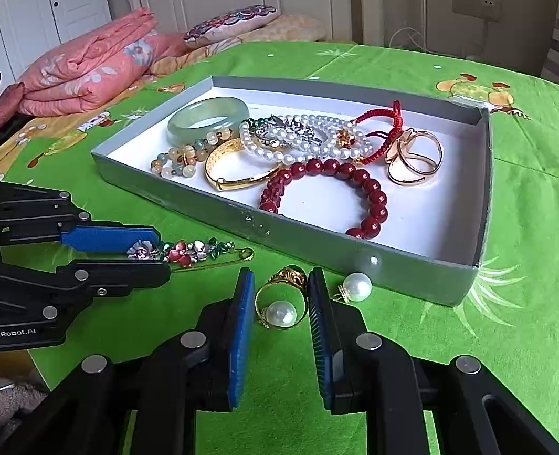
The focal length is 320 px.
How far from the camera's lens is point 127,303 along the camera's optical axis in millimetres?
163

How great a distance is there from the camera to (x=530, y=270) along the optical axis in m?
0.139

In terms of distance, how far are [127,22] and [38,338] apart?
1.381 meters

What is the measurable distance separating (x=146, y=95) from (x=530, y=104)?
0.519 metres

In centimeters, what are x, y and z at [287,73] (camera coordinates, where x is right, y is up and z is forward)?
(1.1, 20.6, 40.1)

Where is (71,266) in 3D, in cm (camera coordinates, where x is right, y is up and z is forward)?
(-10.0, -2.1, 13.3)

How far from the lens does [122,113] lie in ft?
1.282

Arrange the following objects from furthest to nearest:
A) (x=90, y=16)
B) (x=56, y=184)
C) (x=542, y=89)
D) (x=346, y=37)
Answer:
(x=90, y=16) → (x=346, y=37) → (x=542, y=89) → (x=56, y=184)

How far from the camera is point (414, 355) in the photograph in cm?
12.5

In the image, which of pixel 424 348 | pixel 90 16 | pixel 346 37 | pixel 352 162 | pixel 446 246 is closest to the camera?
pixel 424 348

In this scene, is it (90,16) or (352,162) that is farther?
(90,16)

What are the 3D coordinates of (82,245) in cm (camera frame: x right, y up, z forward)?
(-11.7, -1.3, 16.7)

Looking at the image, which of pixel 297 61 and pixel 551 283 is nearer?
pixel 551 283

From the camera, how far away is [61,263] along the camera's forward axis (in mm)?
192

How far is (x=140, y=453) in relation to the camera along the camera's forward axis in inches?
1.77

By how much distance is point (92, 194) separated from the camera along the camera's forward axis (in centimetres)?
25.0

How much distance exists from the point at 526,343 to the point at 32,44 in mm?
2480

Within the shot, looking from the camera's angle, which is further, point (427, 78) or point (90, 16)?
point (90, 16)

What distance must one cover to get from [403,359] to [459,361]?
15mm

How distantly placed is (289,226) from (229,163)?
0.376 ft

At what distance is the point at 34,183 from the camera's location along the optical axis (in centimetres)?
29.1

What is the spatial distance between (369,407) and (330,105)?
0.268m

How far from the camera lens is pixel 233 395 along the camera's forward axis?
0.233 ft
